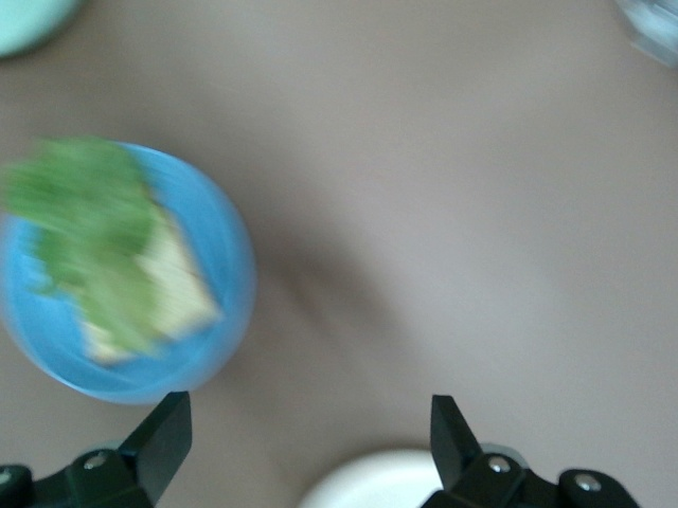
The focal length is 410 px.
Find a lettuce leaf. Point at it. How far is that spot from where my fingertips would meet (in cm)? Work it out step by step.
Where the fingertips would meet: pixel (314, 404), depth ~ 16.4 cm
Lettuce leaf: pixel (83, 191), depth ~ 29.8 cm
Forward = object depth - fingertip depth = 29.8 - 16.4 = 13.4 cm
Right of the fingertips ~ -17.8 cm
Down from the fingertips ~ -10.7 cm
Total distance = sqrt(forward**2 + right**2 + down**2) = sqrt(13.4**2 + (-17.8)**2 + (-10.7)**2) = 24.7 cm
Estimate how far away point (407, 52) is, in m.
0.32
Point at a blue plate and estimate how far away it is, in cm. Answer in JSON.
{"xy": [43, 322], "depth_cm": 32.5}
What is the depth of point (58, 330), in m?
0.33
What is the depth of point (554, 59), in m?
0.32
